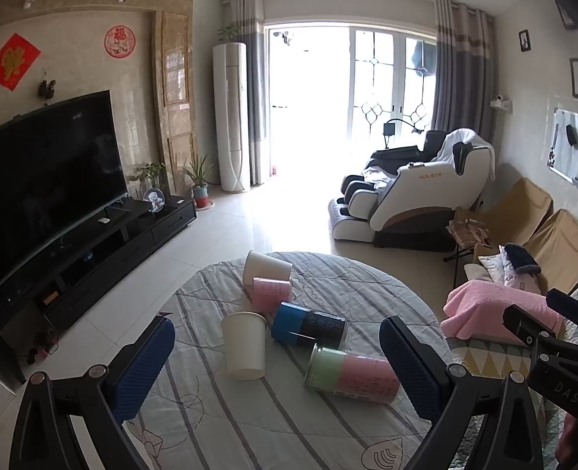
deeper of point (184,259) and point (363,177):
Point (363,177)
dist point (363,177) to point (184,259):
5 ft
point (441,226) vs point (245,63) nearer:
Point (441,226)
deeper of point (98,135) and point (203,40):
Point (203,40)
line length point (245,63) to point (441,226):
8 ft
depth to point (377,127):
8 ft
